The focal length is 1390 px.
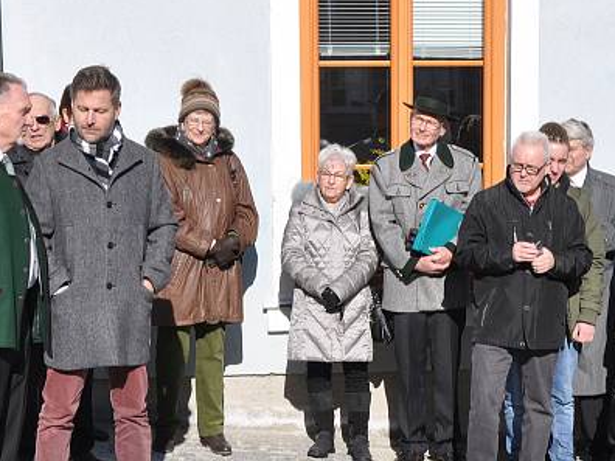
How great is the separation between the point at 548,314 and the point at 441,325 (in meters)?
0.84

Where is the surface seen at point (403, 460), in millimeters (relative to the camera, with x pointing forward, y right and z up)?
(7501, 519, -1252)

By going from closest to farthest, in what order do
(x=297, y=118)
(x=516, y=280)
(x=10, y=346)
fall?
(x=10, y=346)
(x=516, y=280)
(x=297, y=118)

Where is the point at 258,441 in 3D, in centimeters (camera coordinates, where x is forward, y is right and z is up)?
(814, -29, -124)

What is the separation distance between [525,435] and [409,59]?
267cm

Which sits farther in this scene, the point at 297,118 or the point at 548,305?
the point at 297,118

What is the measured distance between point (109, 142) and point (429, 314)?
7.64ft

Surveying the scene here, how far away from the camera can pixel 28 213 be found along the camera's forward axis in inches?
220

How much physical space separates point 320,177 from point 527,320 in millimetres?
1518

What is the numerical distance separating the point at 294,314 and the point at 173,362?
2.36 feet

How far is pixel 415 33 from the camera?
8.55 metres

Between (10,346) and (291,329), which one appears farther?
(291,329)

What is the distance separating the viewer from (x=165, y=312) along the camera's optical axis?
7536 millimetres

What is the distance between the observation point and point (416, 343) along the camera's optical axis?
7.47 meters

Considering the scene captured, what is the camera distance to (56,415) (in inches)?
229

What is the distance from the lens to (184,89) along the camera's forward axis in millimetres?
7711

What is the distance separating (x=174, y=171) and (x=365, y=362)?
1.48 m

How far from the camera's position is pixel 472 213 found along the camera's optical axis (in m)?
6.85

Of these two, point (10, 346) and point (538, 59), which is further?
point (538, 59)

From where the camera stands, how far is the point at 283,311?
824cm

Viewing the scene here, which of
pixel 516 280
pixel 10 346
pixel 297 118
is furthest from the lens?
pixel 297 118

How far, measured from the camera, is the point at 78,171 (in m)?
5.79

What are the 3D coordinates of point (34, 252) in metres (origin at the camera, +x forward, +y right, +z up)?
(5.58, -1.08, -0.09)
